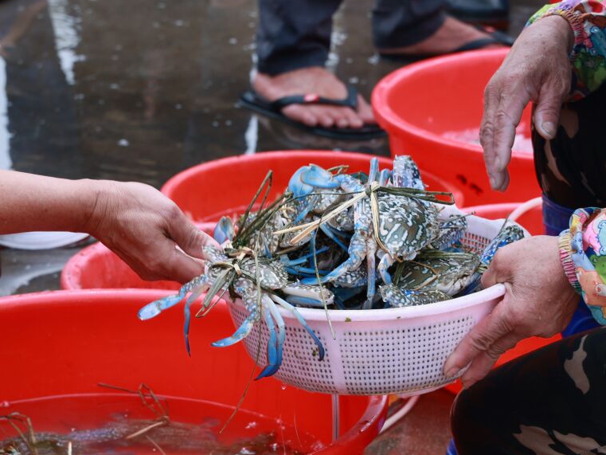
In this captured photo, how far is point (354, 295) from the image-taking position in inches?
56.0

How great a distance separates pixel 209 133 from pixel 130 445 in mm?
1804

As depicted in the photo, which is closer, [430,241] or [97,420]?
[430,241]

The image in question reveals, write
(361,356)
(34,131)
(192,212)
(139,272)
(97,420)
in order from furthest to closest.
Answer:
(34,131) → (192,212) → (97,420) → (139,272) → (361,356)

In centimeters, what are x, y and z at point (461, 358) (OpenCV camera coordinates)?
(21, 18, 133)

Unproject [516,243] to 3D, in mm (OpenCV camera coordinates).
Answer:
(281, 21, 1331)

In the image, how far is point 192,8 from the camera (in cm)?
477

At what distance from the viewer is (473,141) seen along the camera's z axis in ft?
10.3

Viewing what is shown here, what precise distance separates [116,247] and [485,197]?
1139mm

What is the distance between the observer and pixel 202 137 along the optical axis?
3.41 meters

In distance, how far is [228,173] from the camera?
254 cm

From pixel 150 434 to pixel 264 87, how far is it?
202cm

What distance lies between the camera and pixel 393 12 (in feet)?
13.3

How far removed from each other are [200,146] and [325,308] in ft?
7.03

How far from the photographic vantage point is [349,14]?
4.80m

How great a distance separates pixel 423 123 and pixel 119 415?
1507 mm

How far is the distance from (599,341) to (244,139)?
82.6 inches

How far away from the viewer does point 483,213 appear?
2041 millimetres

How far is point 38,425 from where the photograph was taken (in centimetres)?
183

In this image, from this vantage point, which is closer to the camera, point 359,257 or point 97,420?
point 359,257

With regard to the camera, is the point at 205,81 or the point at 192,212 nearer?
the point at 192,212

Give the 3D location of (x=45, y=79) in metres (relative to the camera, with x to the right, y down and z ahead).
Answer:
(-1.01, -0.59, 3.84)

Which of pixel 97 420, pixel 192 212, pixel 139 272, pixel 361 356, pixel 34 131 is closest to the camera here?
pixel 361 356
